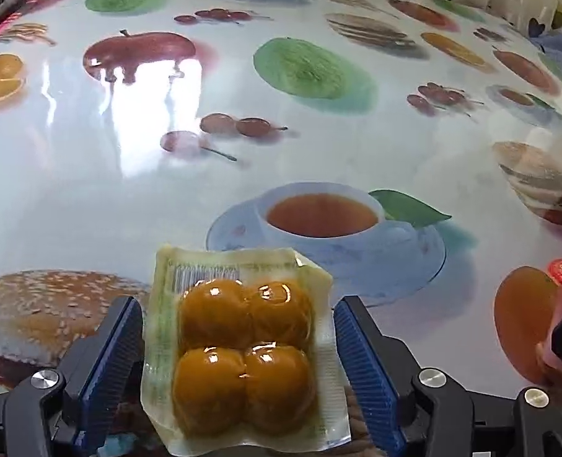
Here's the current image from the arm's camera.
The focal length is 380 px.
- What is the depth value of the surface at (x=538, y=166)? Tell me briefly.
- The camera is 24.1 centimetres from the surface at (x=538, y=166).
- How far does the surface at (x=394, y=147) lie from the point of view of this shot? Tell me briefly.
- Estimated at 21.6 centimetres.
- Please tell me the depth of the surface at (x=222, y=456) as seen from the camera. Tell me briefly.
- Looks like 10.5 centimetres.
